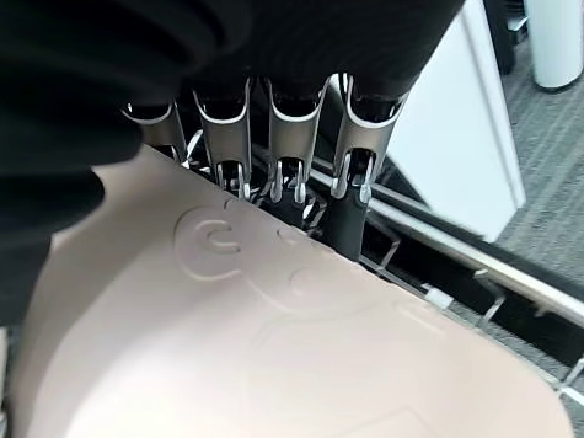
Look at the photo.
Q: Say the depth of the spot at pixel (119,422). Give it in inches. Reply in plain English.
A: The spot at pixel (119,422) sits 2.6 in from the camera.
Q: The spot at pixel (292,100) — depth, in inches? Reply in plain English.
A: In camera coordinates, the spot at pixel (292,100) has a depth of 4.4 in.
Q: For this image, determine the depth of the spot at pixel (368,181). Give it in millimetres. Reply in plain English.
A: The z-distance from the camera to the spot at pixel (368,181) is 141 mm.
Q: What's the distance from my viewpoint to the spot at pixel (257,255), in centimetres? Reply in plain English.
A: Looking through the camera, the spot at pixel (257,255) is about 9.4 cm away.
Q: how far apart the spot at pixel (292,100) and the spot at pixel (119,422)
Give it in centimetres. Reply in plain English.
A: The spot at pixel (292,100) and the spot at pixel (119,422) sit about 8.9 cm from each other.
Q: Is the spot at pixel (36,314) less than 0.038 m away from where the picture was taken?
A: nope
